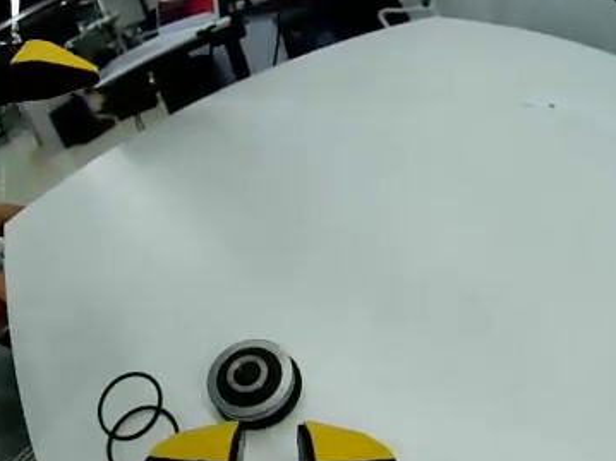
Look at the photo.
<question>please estimate depth for the point at (201, 326)
[centimetres] Tell me briefly.</question>
<answer>Close to 20.7 centimetres.</answer>
<question>how far behind the point at (217, 333), depth-wise, is the point at (93, 173) (centimetres)? Tell me briefly.</question>
<answer>Around 23.4 centimetres deeper.</answer>
<question>Is the point at (186, 460) set back farther from the camera than the point at (127, 165)? Answer yes or no.</question>
<answer>no</answer>
<question>For this image, determine the depth of the point at (47, 305). [centimetres] Tell me briefly.</question>
<answer>Around 24.2 centimetres.</answer>
<question>what is distance between the point at (93, 173) and the point at (186, 460)
[centimetres] Tell me briefly.</question>
<answer>roughly 46.9 centimetres</answer>
<question>From the viewpoint of this shot, is the point at (483, 192) under 47 centimetres away? Answer yes or no.</question>
<answer>yes</answer>
